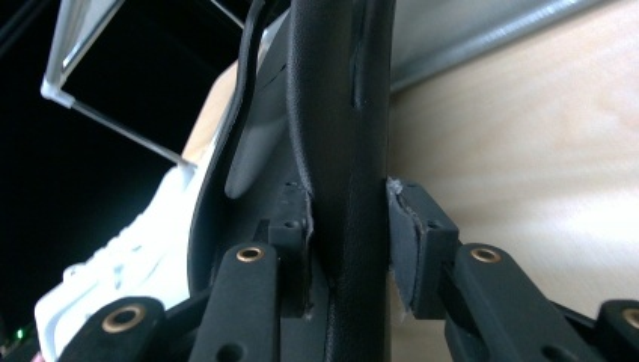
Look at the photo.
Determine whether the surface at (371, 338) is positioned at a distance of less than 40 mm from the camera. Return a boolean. False
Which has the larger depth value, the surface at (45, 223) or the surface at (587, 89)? The surface at (45, 223), I'd say.
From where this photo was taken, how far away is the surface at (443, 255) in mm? That's 72 mm.
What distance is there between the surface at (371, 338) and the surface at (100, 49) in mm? Around 1549 mm.
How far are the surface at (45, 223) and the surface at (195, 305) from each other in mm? Around 1211 mm.
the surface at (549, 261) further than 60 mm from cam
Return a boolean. True
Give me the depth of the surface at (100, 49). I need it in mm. It's 1252 mm away.
